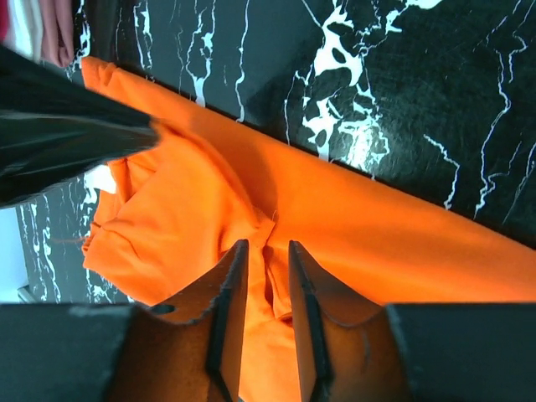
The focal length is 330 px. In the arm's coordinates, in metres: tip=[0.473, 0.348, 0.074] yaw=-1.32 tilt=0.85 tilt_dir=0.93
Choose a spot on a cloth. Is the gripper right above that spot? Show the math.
Cloth: at (59, 37)
Where the gripper would land: (320, 220)
Error right in the image ≈ -0.256 m
Error up in the image ≈ 0.134 m
Image right, in the arm's axes = (cos(yaw), sin(yaw)) = (cos(-1.32), sin(-1.32)) = (0.248, -0.969)
Image up, in the arm's axes = (-sin(yaw), cos(yaw)) = (0.969, 0.248)
Move = error right × image right + error up × image up = -0.256 × (0.248, -0.969) + 0.134 × (0.969, 0.248) = (0.066, 0.281) m
Target = tip + move = (0.473, 0.348) + (0.066, 0.281) = (0.539, 0.629) m
Length of the move = √(0.066² + 0.281²) = 0.289 m
Lined up (within 0.02 m)? 0.289 ≥ 0.02, so no
